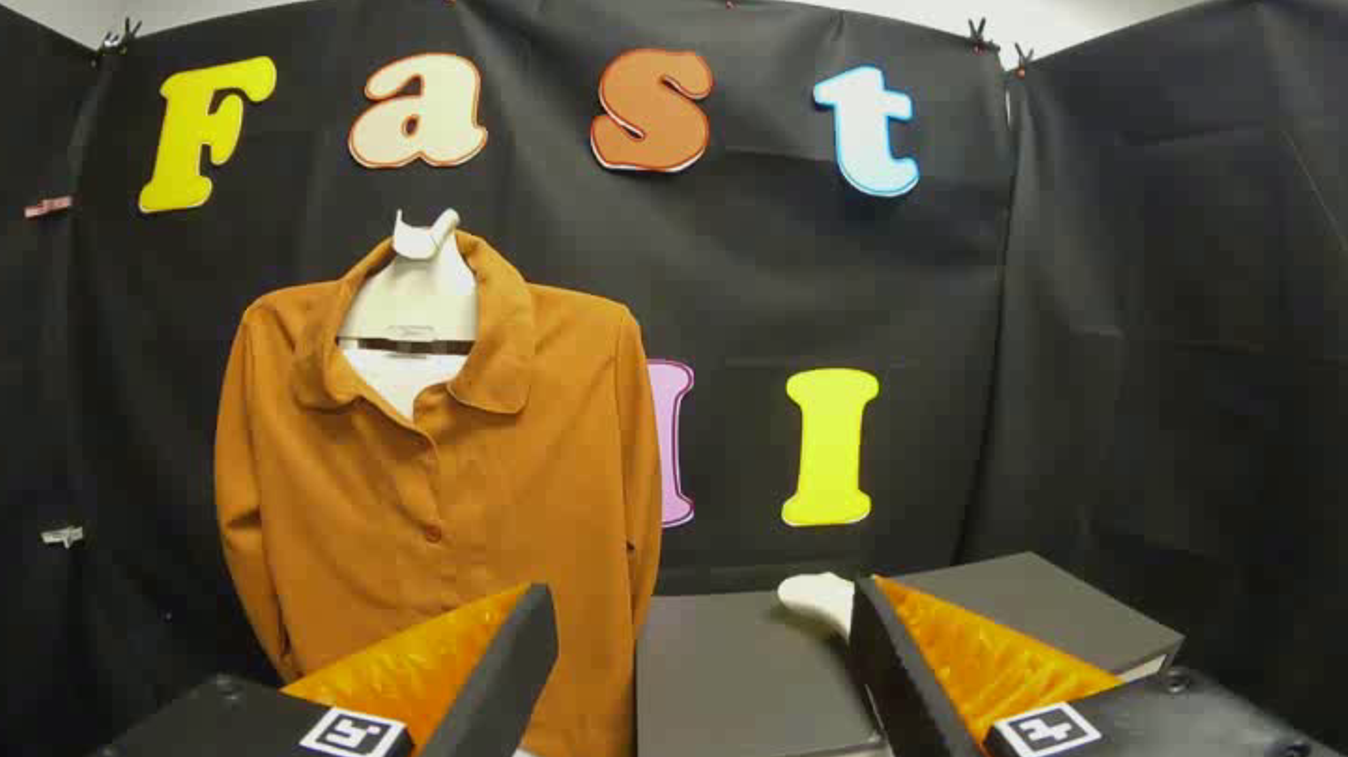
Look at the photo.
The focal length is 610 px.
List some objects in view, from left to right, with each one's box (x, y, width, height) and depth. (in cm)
white plastic object: [338, 209, 141, 133]; 52.0 cm
yellow letter: [350, 52, 138, 116]; 88.2 cm
brown letter s: [591, 49, 121, 123]; 96.4 cm
yellow letter: [782, 368, 97, 157]; 102.7 cm

